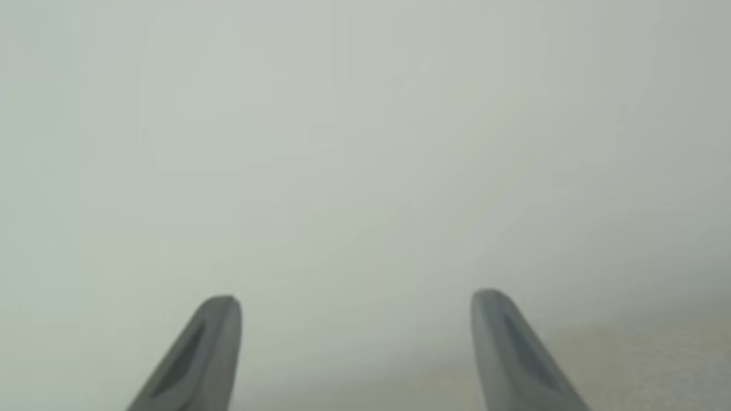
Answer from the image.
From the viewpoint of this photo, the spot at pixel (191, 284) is 0.57 m away.
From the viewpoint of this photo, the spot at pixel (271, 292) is 0.57 m away.
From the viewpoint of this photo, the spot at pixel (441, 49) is 0.49 m away.
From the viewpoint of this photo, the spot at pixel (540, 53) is 0.49 m away.
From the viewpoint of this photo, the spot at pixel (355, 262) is 0.56 m away.
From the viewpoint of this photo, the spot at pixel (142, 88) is 0.51 m away.
